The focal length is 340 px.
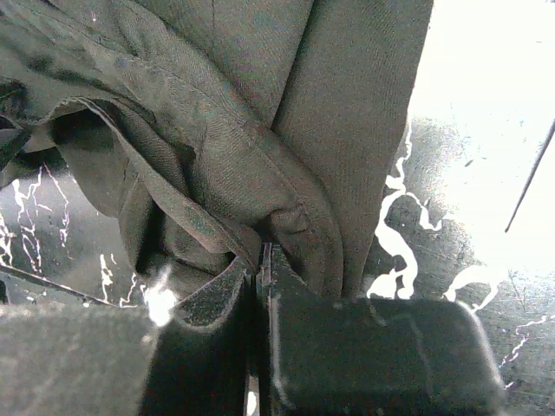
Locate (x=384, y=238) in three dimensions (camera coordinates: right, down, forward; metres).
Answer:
(0.057, 0.015, 0.182)

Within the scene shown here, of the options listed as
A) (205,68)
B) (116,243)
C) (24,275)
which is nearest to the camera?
(205,68)

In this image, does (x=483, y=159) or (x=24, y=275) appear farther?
(x=24, y=275)

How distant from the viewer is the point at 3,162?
0.611 ft

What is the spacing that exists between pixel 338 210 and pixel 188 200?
8.0 centimetres

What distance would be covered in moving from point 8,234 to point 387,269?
335mm

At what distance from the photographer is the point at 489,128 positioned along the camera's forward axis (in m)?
0.15

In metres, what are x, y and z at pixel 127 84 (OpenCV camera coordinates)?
(-0.080, -0.068, 0.181)

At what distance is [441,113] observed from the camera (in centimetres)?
15.7

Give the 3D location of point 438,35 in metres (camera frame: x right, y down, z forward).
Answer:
(0.071, -0.078, 0.150)

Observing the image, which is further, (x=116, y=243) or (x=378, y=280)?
(x=116, y=243)

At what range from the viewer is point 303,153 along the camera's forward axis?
0.610 ft

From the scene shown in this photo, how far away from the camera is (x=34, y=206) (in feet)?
0.94

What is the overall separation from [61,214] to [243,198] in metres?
0.19

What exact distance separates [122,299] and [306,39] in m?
0.24

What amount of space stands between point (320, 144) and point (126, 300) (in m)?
0.20

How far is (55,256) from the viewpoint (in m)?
0.29

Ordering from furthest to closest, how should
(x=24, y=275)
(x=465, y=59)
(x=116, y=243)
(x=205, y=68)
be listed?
(x=24, y=275) → (x=116, y=243) → (x=205, y=68) → (x=465, y=59)

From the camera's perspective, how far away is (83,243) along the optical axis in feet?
0.91

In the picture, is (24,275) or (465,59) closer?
(465,59)

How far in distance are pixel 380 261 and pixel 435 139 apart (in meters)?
0.07

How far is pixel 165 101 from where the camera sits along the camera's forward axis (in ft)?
0.58

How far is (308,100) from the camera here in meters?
0.18
